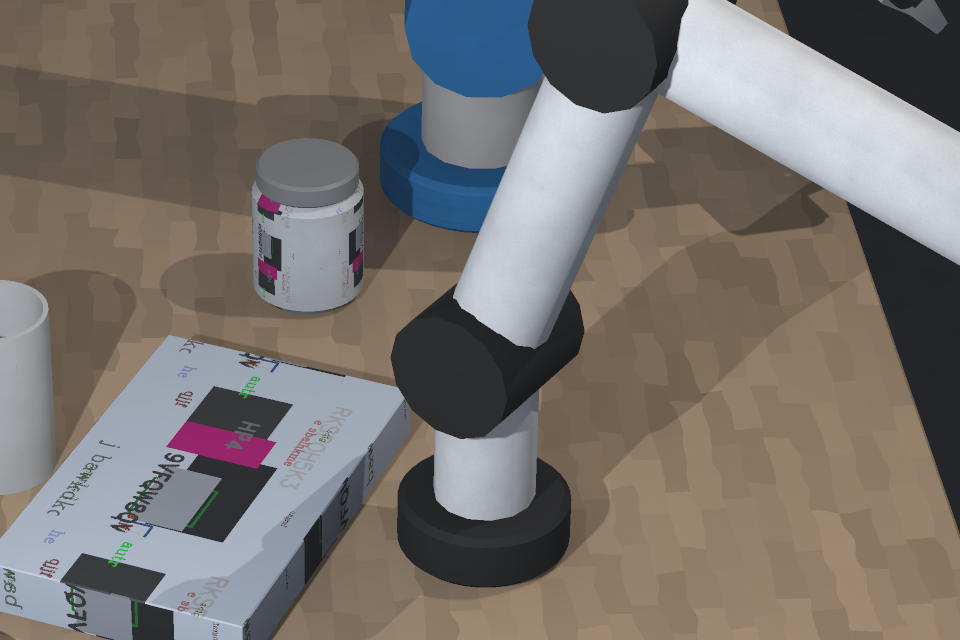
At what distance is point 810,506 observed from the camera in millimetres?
2131

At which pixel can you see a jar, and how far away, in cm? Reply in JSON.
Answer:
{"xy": [307, 226], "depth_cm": 225.2}

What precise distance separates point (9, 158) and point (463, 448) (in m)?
0.552

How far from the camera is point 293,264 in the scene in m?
2.268

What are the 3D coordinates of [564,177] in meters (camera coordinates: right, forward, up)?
(0.044, 1.899, 0.075)

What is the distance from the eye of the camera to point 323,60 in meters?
2.573

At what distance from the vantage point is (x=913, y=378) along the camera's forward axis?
3.886m

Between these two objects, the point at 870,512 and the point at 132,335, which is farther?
the point at 132,335

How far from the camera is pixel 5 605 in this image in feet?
6.649

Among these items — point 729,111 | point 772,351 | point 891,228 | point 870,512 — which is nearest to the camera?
point 729,111

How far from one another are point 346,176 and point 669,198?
270 millimetres

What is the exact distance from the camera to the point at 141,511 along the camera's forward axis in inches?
81.02

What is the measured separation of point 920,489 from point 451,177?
1.338ft

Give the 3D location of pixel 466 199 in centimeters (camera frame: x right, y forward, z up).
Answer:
(-0.9, 236.3, 7.9)

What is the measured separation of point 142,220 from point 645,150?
35.1 centimetres

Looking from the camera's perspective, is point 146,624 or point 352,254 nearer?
point 146,624

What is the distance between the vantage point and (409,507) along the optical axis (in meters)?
2.064

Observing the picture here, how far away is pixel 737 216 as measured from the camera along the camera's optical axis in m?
2.405
